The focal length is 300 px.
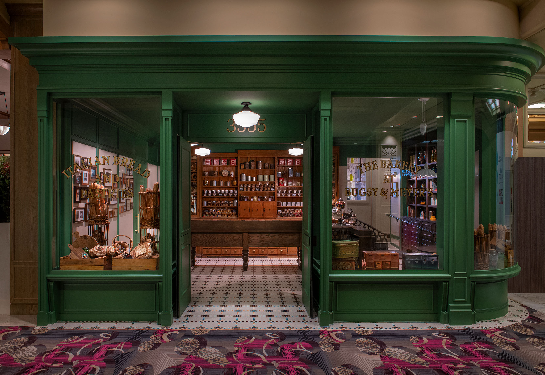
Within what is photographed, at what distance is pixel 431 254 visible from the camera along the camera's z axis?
362 cm

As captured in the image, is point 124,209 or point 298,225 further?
point 298,225

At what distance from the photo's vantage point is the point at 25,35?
3865 millimetres

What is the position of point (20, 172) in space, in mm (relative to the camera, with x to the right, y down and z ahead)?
(-3242, -193, 3805)

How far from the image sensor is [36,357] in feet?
9.10

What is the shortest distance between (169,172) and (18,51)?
2.63 metres

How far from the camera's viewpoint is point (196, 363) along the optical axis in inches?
106

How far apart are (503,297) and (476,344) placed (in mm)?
1110

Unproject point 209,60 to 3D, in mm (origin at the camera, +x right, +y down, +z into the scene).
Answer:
(-719, -1455, 3387)

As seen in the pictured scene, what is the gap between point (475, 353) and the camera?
9.37 ft

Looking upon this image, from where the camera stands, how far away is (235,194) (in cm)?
812

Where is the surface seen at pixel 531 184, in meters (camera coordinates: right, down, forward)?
(4.02, -0.05, 4.60)

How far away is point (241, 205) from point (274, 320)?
14.9 ft

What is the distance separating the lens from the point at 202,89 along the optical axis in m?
3.46

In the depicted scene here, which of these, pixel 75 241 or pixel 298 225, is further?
pixel 298 225

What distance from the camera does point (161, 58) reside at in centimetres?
338

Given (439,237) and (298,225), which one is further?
(298,225)

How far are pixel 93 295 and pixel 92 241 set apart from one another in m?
0.64

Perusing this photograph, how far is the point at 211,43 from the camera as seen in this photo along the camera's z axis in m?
3.24

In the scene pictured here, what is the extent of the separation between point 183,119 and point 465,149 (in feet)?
11.9

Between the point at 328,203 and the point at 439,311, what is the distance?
1848mm
